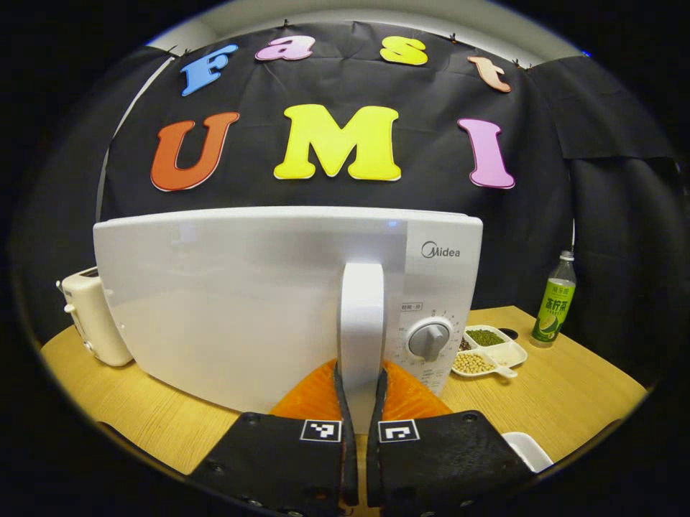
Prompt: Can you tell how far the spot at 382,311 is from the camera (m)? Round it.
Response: 0.11

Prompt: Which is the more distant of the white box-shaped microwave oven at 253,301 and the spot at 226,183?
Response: spot at 226,183

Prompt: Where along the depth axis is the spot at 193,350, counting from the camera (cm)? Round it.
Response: 15

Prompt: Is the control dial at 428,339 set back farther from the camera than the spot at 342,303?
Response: yes

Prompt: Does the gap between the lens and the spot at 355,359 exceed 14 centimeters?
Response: no

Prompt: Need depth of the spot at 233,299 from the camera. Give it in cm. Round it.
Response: 14

